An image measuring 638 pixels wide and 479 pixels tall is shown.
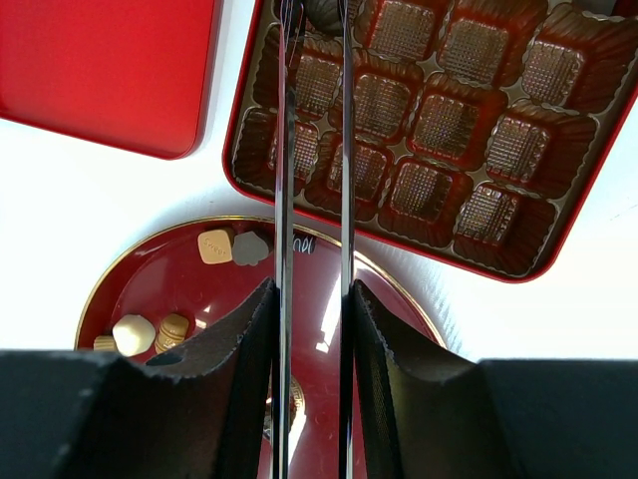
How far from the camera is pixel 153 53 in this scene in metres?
0.262

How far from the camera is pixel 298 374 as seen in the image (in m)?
0.298

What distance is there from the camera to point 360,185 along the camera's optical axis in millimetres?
253

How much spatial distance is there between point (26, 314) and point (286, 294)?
326 mm

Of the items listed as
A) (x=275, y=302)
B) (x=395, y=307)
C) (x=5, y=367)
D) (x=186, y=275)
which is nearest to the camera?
(x=5, y=367)

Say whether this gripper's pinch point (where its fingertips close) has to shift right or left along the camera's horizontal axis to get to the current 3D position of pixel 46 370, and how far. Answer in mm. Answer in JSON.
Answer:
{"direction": "left", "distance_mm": 21}

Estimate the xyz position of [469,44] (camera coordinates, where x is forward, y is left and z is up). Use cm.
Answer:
(22.4, -8.6, 11.3)

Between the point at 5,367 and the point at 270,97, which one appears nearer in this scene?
the point at 5,367

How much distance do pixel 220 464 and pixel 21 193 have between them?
33.9 cm

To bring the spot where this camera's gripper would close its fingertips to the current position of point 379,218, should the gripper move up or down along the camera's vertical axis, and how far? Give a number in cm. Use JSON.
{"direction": "up", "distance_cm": 3.0}

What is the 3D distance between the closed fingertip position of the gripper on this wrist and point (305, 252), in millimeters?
118

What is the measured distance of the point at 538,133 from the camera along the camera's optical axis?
22.7 cm

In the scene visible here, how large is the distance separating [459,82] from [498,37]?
0.032 metres

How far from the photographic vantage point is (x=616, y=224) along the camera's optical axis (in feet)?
0.770

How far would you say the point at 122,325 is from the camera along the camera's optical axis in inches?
11.88

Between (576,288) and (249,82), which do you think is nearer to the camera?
(249,82)

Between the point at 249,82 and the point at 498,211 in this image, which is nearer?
the point at 249,82

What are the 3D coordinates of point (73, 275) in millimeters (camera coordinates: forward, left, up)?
(321, 205, -31)

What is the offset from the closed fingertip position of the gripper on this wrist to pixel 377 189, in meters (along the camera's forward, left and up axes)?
(0.102, -0.039, 0.050)

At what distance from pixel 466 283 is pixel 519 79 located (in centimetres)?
12.9

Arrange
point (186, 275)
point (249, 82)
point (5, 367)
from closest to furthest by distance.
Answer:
point (5, 367) → point (249, 82) → point (186, 275)

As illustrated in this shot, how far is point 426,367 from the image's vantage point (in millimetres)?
40

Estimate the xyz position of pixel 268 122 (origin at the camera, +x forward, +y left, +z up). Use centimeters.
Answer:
(23.0, 3.1, 6.9)

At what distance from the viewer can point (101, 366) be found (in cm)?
3.4

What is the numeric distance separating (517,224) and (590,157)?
0.061 meters

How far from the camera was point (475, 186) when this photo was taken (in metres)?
0.241

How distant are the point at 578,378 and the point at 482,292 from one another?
24.4 centimetres
